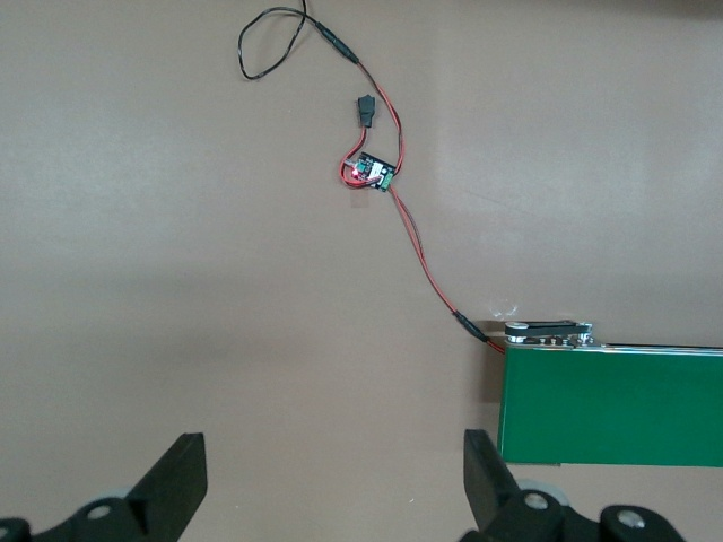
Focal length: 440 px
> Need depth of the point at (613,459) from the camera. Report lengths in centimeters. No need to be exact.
Looks like 55 centimeters.
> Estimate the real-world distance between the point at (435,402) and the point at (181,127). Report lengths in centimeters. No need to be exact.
50 centimeters
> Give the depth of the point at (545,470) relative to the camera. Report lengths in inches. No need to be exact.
25 inches.
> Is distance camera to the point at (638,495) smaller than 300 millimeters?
No
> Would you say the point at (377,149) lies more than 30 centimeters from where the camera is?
Yes
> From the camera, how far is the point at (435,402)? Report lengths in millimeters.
About 613 millimeters from the camera.
